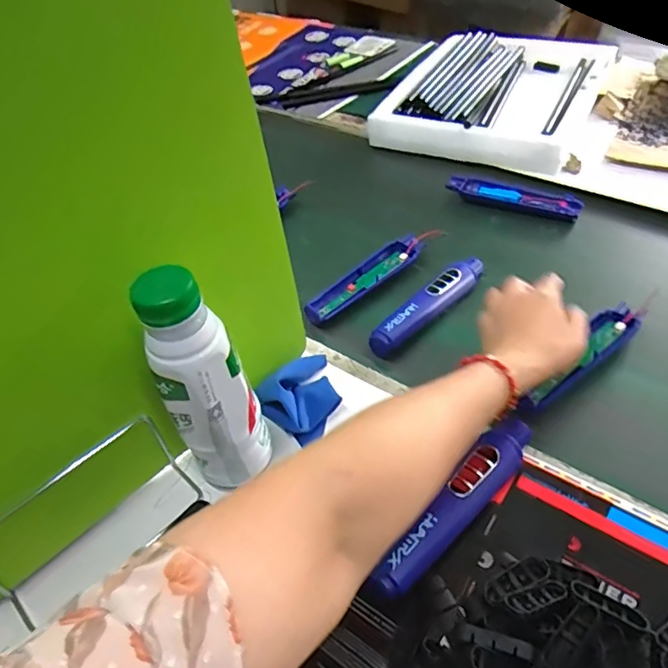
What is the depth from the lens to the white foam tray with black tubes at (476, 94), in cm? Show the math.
Edges: (369, 141), (616, 48)
Actual span across the view ≈ 42.7 cm
Span in the image = √((616 - 369)² + (141 - 48)²) = 264 px
Focal length ≈ 530 px
Depth = focal length × actual span / span in the image = 530 × 42.7 / 264 = 85.7 cm
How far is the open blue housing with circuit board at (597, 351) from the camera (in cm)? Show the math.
Edges: (519, 412), (638, 311)
Actual span across the view ≈ 14.6 cm
Span in the image = √((638 - 519)² + (412 - 311)²) = 156 px
Depth = focal length × actual span / span in the image = 530 × 14.6 / 156 = 49.6 cm
